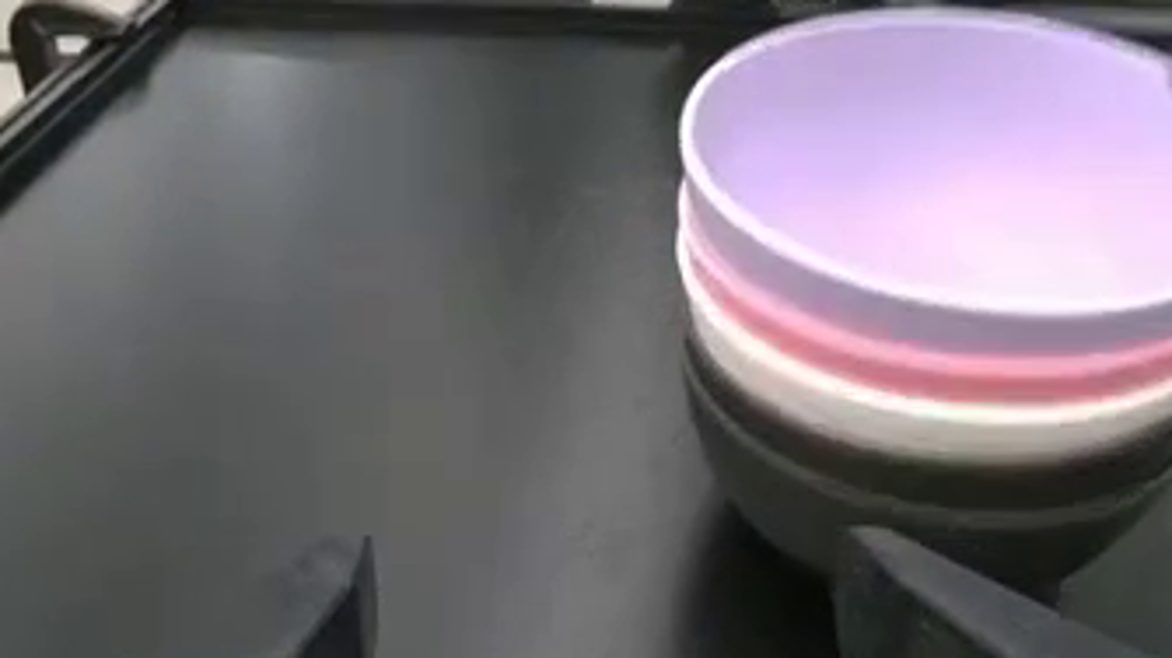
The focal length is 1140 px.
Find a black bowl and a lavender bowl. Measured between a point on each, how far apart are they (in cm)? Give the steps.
Black bowl: pixel (1016, 523), depth ~ 28.9 cm
Lavender bowl: pixel (963, 183), depth ~ 36.0 cm
Offset across the image ~ 10.1 cm
Depth offset = 36.0 - 28.9 = 7.1 cm
Total distance = sqrt(offset across the image**2 + depth offset**2) = sqrt(10.1**2 + 7.1**2) = 12.3 cm
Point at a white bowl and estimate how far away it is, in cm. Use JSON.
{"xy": [939, 432], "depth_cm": 27.2}
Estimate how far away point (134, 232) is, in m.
0.561
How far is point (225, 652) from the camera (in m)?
0.079
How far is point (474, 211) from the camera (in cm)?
56.1
